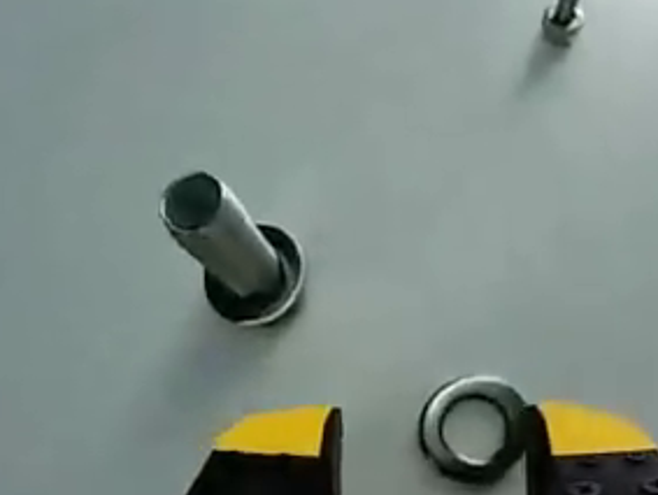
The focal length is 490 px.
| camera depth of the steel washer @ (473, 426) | 15.0 cm. |
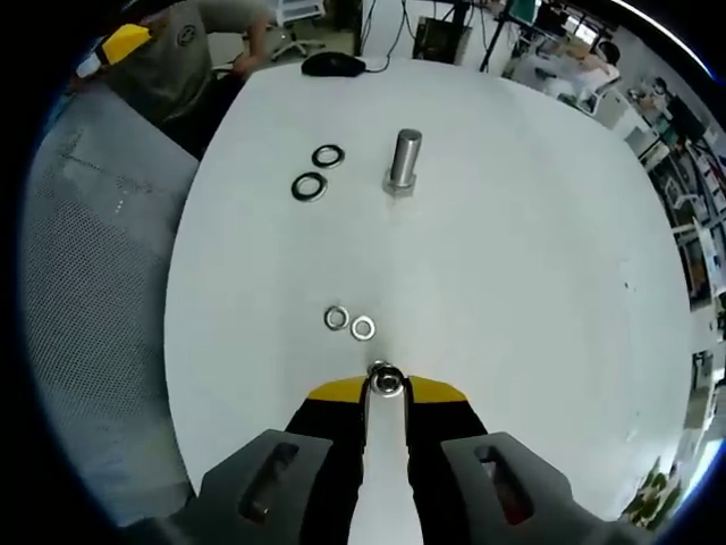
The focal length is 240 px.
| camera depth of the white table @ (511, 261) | 20.7 cm. |
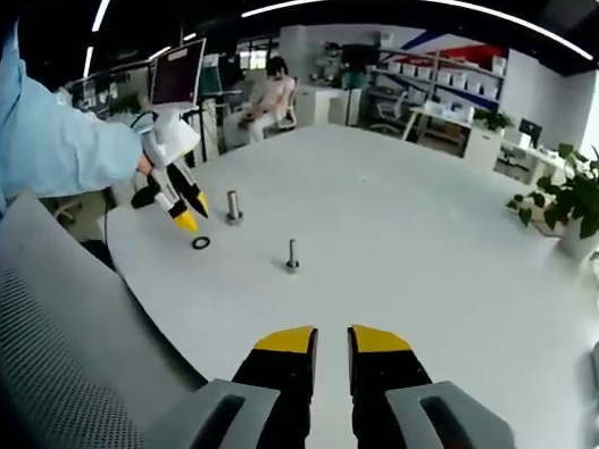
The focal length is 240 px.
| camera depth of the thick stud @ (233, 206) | 45.1 cm. |
